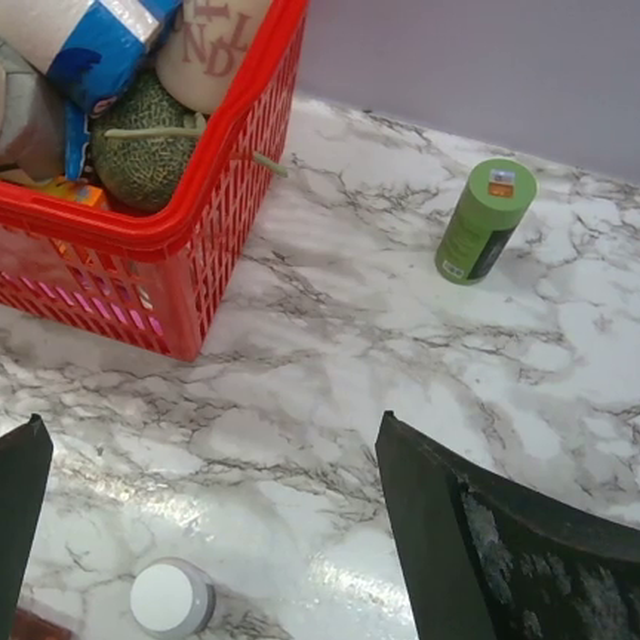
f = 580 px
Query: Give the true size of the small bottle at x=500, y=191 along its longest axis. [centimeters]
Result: approximately 11.1 cm
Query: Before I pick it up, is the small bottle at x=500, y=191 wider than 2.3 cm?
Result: yes
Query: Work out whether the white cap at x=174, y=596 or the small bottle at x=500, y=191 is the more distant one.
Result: the small bottle
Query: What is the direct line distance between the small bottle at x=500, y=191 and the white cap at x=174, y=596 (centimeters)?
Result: approximately 36.4 cm
